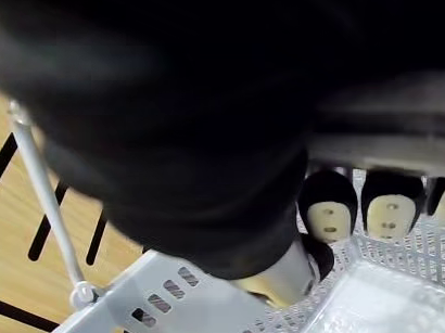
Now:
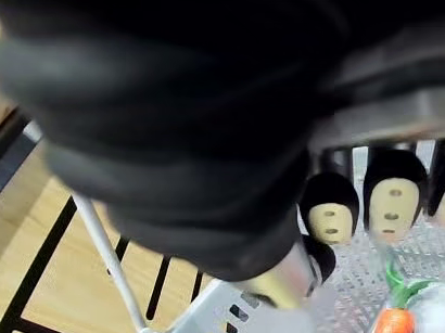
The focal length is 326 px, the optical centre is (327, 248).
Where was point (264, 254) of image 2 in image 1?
on the gripper
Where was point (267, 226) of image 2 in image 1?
on the gripper
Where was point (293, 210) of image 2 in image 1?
on the gripper
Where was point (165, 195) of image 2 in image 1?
on the gripper
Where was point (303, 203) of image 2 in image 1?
on the gripper
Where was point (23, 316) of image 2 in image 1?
out of view
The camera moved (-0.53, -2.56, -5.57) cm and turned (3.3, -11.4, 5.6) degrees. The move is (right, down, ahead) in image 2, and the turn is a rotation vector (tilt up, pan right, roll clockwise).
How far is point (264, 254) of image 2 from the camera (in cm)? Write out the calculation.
Same point in image 1: it moves with the camera, so can't triangulate
Depth ≈ 7.8 cm
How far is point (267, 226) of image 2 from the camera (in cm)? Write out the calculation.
Same point in image 1: it moves with the camera, so can't triangulate
Depth ≈ 7.2 cm
